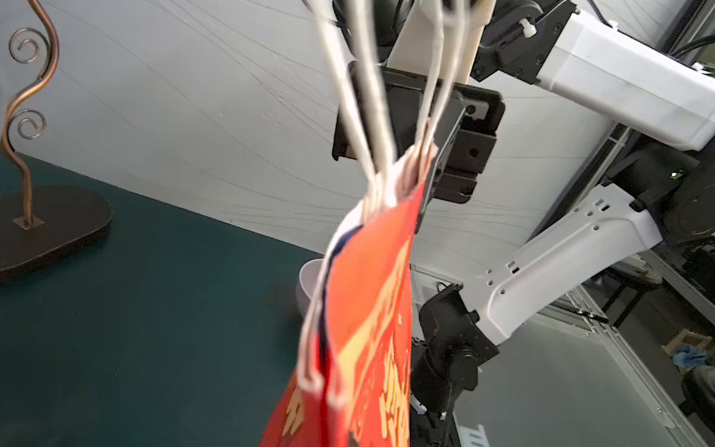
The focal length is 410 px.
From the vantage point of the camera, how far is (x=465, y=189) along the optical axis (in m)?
0.28

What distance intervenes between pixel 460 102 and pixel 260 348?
15.25 inches

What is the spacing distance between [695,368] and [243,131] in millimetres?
1417

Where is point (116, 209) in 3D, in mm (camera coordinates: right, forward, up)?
(-373, 606, 20)

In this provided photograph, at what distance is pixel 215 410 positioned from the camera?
420mm

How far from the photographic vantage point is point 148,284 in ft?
1.69

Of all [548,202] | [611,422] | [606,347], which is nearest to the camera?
[611,422]

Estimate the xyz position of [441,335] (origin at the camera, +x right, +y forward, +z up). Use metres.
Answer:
(0.094, 0.484, -0.122)

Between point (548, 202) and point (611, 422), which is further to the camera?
point (548, 202)

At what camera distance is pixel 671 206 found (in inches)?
16.64

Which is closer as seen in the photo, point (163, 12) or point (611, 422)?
point (163, 12)

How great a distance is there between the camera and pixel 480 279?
0.50m

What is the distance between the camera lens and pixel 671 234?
432mm

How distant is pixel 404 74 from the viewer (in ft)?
0.86

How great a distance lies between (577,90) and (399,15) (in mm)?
165

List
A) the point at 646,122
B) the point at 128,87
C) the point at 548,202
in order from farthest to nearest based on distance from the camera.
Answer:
the point at 548,202
the point at 128,87
the point at 646,122

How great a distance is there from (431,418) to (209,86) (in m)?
0.56

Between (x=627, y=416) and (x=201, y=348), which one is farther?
(x=627, y=416)

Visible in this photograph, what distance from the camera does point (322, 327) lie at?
3.20 inches

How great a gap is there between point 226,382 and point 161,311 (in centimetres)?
12.1

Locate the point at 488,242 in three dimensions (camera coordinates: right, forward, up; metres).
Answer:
(0.247, 0.812, -0.034)

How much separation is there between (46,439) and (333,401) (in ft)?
1.31

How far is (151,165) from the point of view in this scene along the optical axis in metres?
0.69
